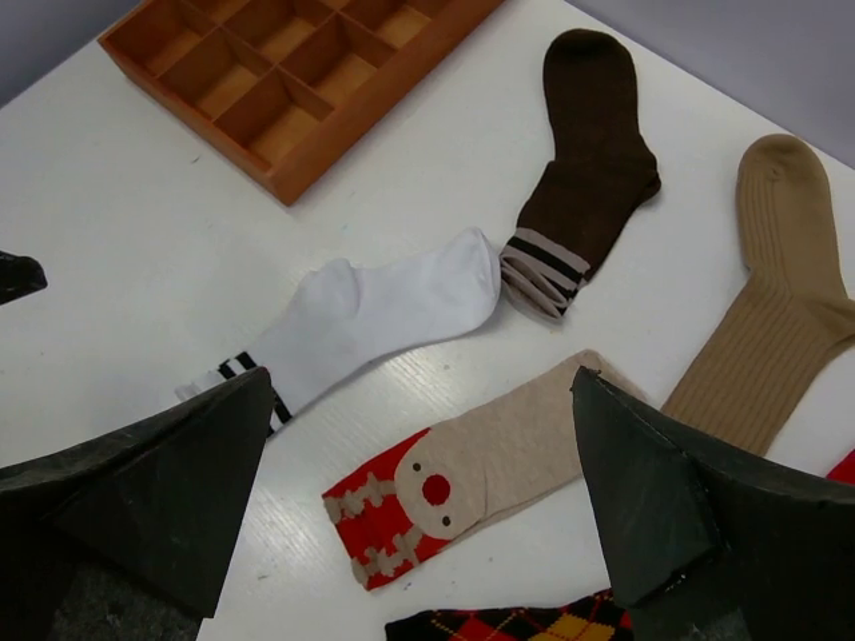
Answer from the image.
Suppose the camera faces due south. Is the tan sock seen at (782, 295) on the east or west side of the dark brown striped-cuff sock seen at (588, 160)?
1. west
2. east
=> 1
Seen from the camera, would moving rightward make the gripper's sideways miss of the black-orange argyle sock seen at (535, 622) worse?
1. no
2. yes
=> 1
If you scanned the image starting at its right edge, which would you reach last, the dark brown striped-cuff sock seen at (588, 160) or the white black-striped sock seen at (376, 314)?
1. the white black-striped sock
2. the dark brown striped-cuff sock
=> 1
Which of the black-orange argyle sock seen at (535, 622) or the beige red-toed sock seen at (508, 448) would a wiper moving upward from the image's bottom border reach sooner?
1. the beige red-toed sock
2. the black-orange argyle sock
=> 2
Suppose the gripper grabbed at its current spot and missed the tan sock seen at (782, 295); from the camera's view, was the tan sock seen at (782, 295) to the right or left of the miss?
1. right
2. left
=> 1
